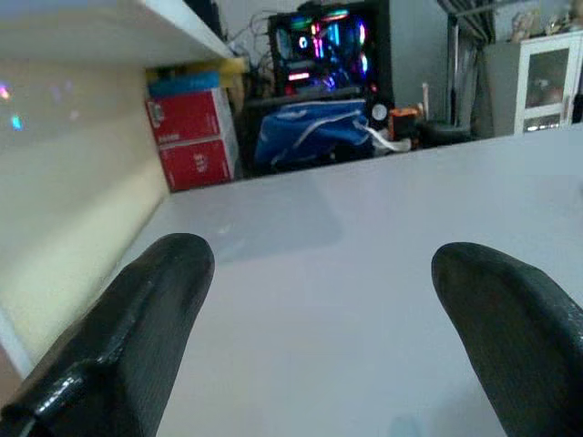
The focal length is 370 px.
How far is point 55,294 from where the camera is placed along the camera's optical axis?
36.8cm

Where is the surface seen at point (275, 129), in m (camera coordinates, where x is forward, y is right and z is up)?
(0.886, -0.048, 0.211)

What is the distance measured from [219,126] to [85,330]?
31.39 inches

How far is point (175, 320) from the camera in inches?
3.08

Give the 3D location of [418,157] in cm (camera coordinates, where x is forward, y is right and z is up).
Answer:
(80.2, 26.7, 13.0)

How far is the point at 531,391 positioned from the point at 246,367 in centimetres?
25.3

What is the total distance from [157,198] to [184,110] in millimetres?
200

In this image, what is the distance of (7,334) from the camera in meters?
0.296

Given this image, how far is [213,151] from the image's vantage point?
827 mm

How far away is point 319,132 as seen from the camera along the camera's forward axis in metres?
0.874

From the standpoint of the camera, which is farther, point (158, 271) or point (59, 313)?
point (59, 313)

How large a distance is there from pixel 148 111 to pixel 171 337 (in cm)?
80.9

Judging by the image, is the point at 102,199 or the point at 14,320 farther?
the point at 102,199

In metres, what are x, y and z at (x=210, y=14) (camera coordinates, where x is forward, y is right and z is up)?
(0.961, -0.221, 0.533)

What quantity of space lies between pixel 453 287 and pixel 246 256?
1.273 ft

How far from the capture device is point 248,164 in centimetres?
101.5

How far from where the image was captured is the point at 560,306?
65 millimetres

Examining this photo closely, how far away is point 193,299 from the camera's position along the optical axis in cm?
9.0

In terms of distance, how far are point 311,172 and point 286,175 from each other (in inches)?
2.20

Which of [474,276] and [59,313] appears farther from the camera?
[59,313]

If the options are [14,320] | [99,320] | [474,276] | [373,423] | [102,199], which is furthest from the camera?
[102,199]

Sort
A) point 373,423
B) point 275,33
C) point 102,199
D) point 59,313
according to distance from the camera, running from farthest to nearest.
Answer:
point 275,33
point 102,199
point 59,313
point 373,423

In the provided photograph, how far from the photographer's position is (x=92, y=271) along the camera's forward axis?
446 millimetres
